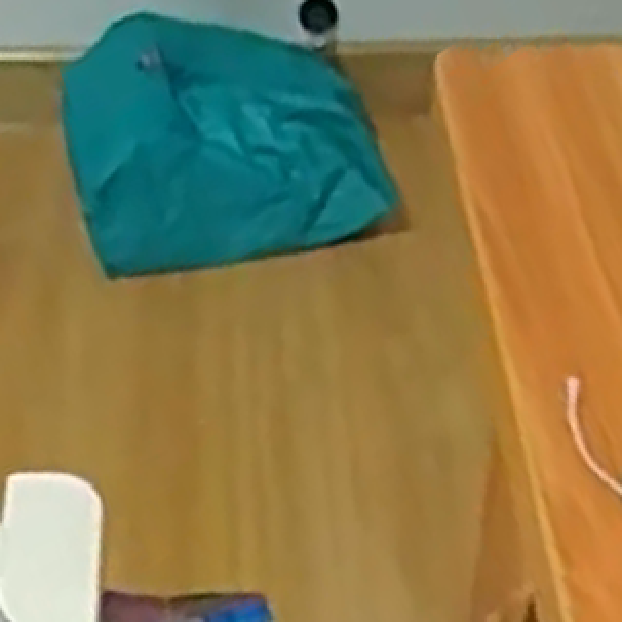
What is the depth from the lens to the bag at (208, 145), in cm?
168.3
